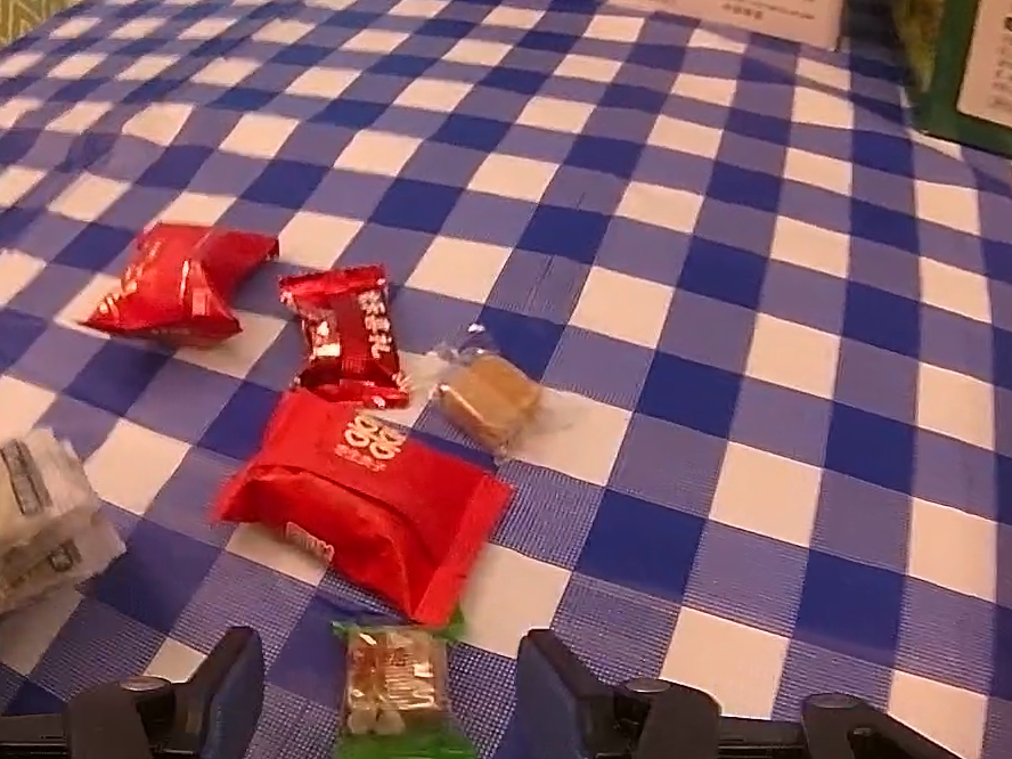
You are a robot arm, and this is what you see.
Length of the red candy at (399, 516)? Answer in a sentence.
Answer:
Physically, the red candy at (399, 516) is about 0.058 meters in length.
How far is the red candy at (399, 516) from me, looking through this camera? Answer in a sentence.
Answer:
The distance from the camera to the red candy at (399, 516) is 0.194 meters.
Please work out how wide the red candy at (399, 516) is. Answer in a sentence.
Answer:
The true width of the red candy at (399, 516) is 0.036 meters.
